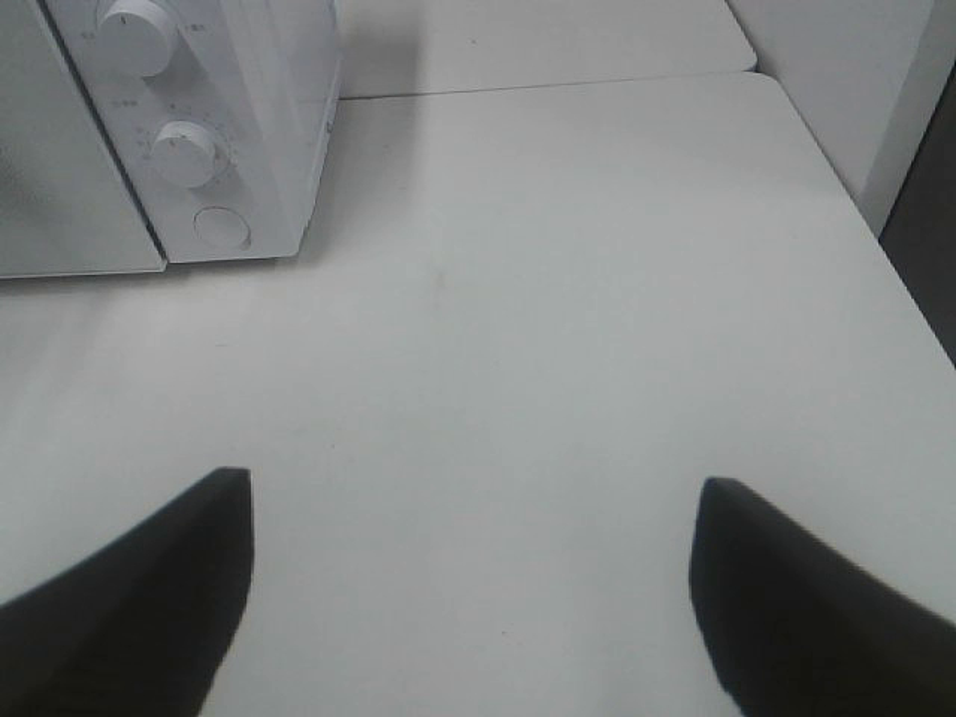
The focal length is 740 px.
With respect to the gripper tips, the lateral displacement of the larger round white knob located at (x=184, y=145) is 17 cm left.
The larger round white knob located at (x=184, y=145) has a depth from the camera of 44 cm.
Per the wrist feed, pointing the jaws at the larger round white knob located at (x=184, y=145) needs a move up.
